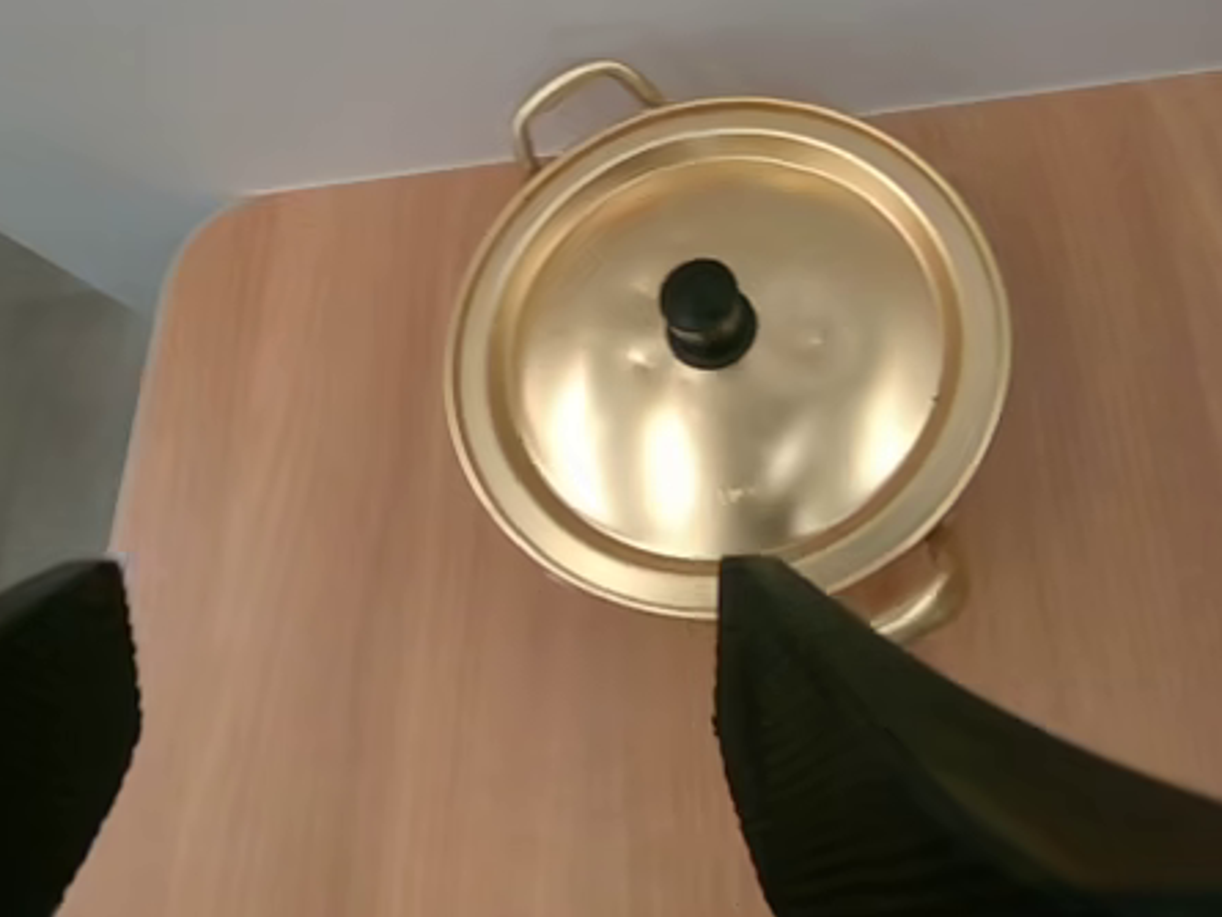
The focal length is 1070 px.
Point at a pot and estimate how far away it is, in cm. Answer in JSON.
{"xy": [726, 363], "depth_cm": 31.7}
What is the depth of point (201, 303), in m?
0.500
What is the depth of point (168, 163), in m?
0.488
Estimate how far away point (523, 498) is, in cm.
32.5
